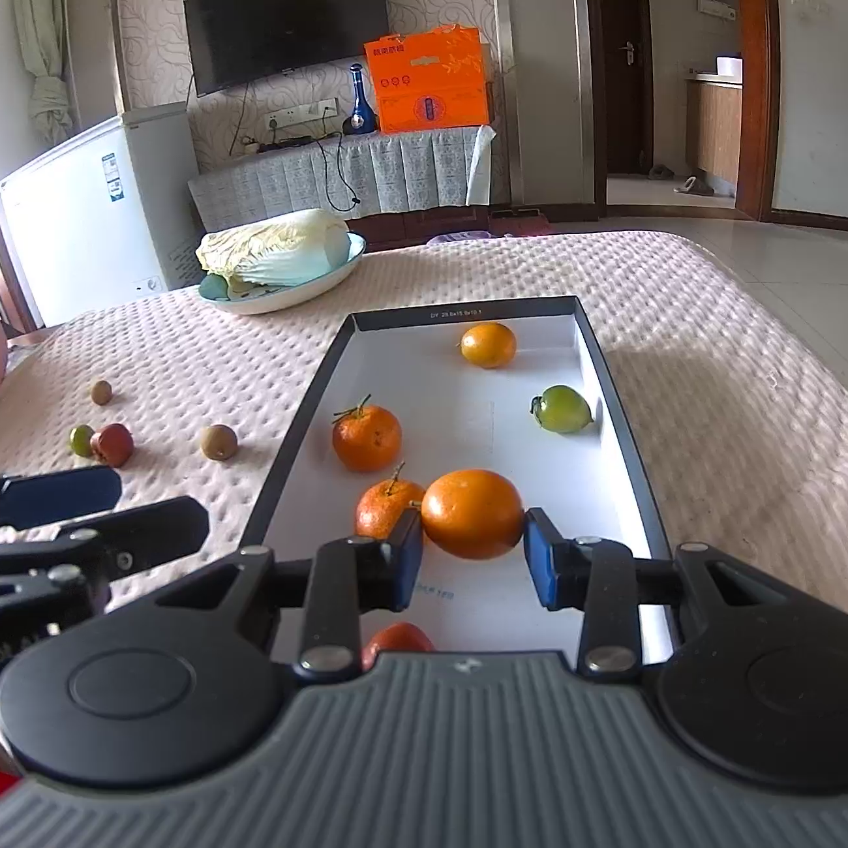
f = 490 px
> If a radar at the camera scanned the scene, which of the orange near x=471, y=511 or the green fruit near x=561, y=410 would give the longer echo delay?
the green fruit
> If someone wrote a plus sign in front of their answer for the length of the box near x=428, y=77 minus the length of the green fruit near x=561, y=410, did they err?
no
